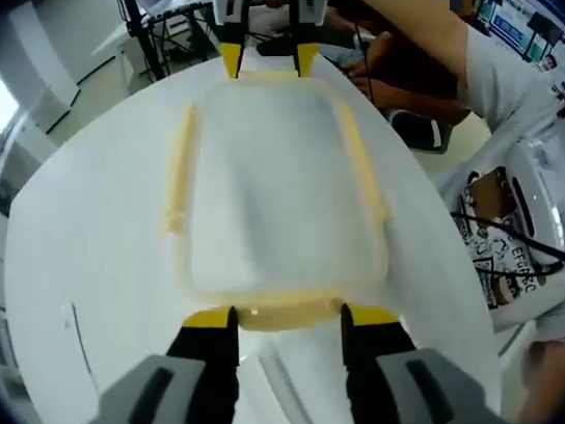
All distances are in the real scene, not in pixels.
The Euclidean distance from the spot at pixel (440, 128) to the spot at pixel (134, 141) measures 98 centimeters.
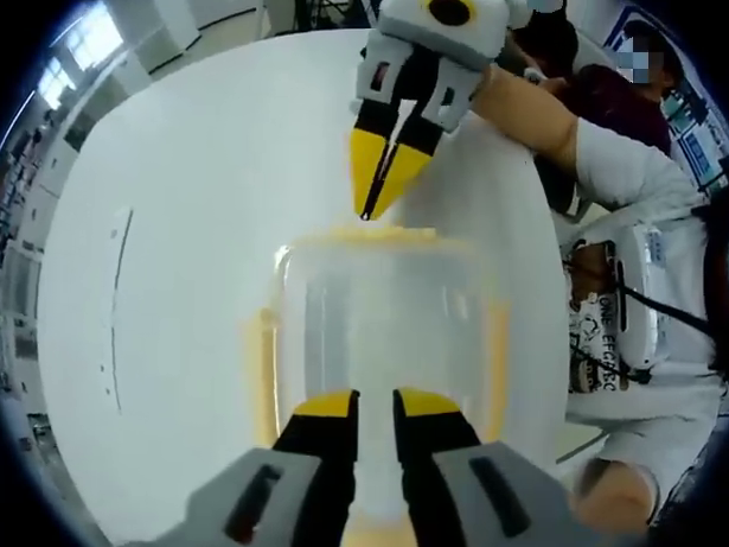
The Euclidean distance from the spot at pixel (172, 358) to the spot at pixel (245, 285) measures 12 centimeters.
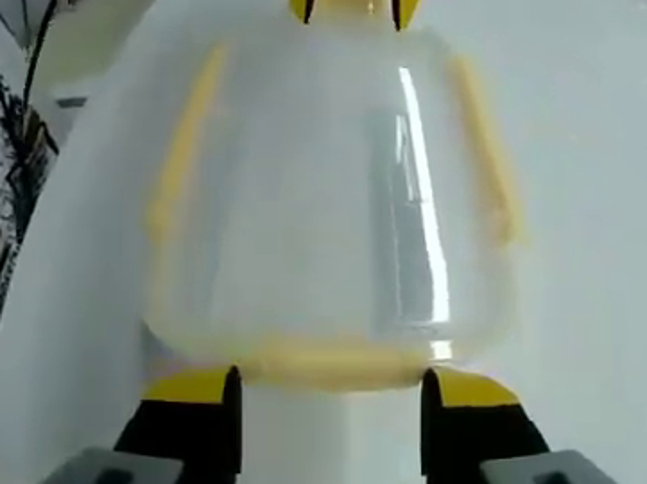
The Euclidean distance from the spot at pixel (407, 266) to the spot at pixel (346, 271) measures 4 centimeters.
